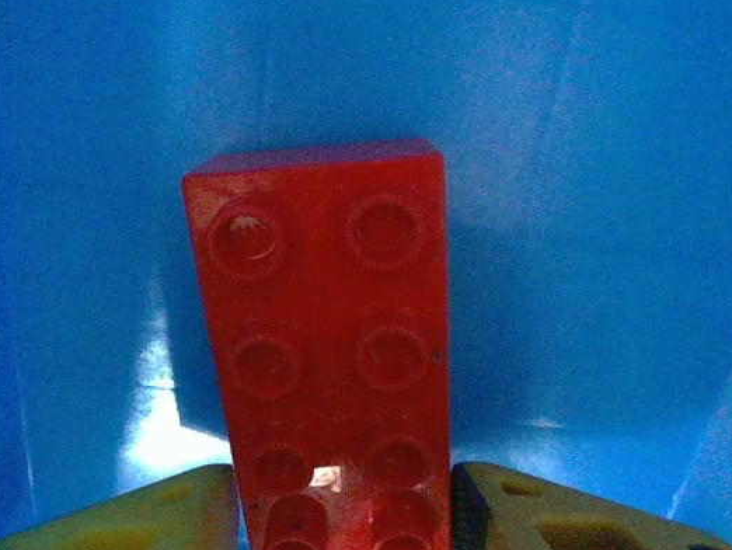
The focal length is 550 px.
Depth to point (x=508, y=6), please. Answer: 0.077 m
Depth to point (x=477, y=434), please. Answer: 0.101 m
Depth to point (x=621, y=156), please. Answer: 0.084 m
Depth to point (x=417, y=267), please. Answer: 0.070 m
